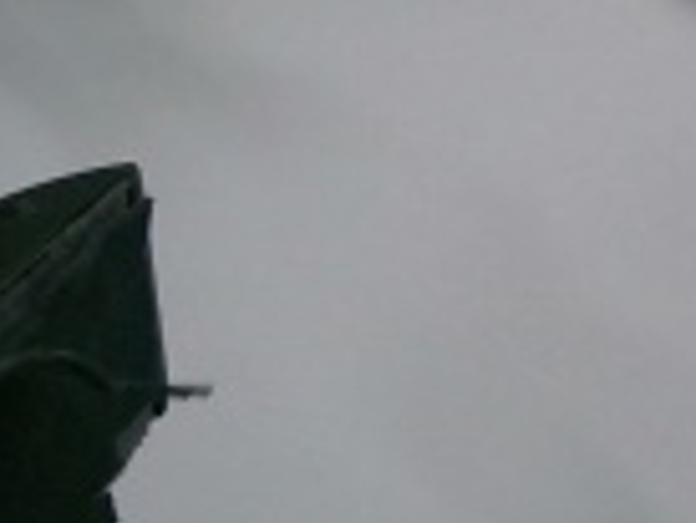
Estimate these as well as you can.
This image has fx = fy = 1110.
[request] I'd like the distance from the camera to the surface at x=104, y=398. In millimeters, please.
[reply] 85 millimeters
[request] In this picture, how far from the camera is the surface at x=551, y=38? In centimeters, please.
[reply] 24.9 centimeters
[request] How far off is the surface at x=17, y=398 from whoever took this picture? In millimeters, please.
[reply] 76 millimeters
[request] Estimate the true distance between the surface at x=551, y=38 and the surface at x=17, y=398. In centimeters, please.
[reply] 19.5 centimeters
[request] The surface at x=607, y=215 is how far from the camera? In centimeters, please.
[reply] 21.8 centimeters
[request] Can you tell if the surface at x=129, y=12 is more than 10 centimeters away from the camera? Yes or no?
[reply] Yes
